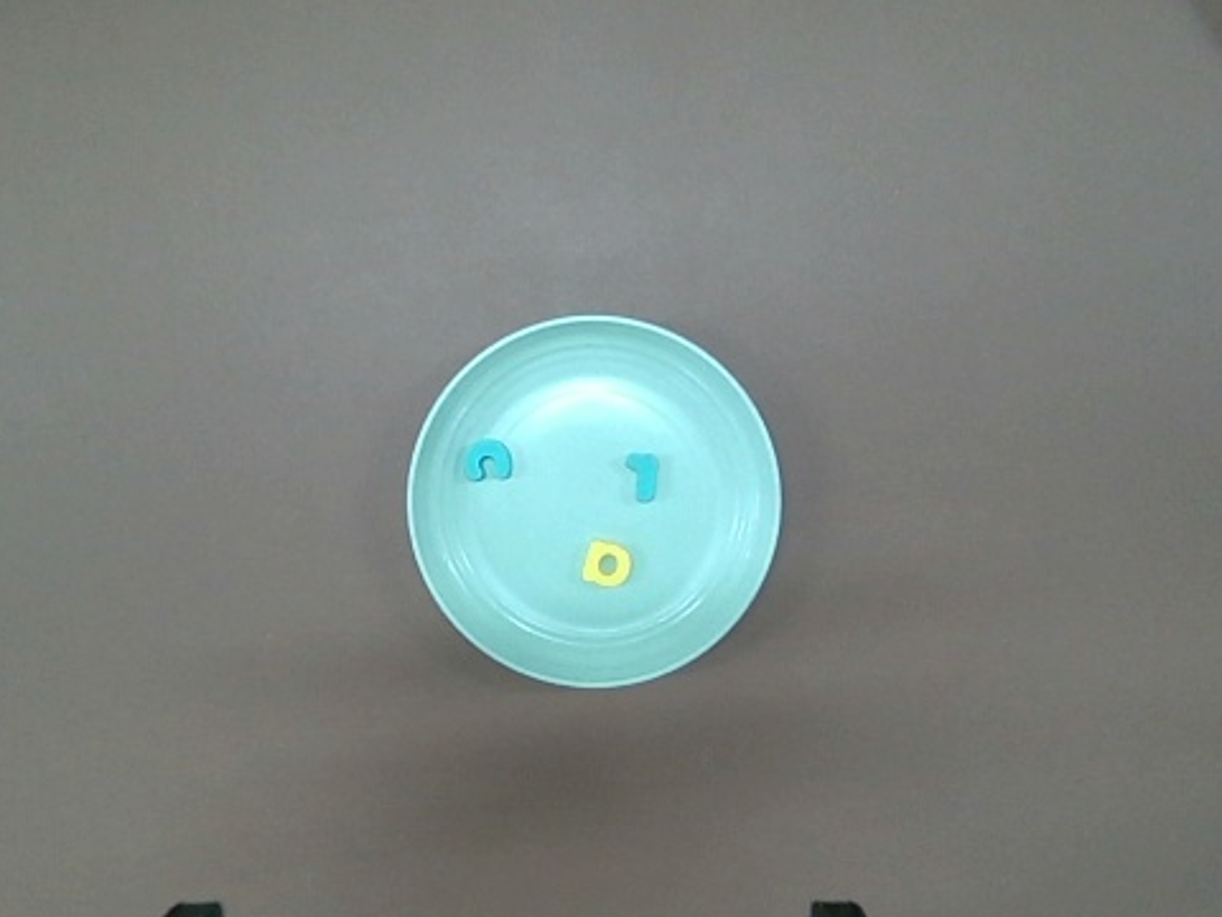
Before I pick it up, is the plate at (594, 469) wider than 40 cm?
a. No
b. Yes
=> a
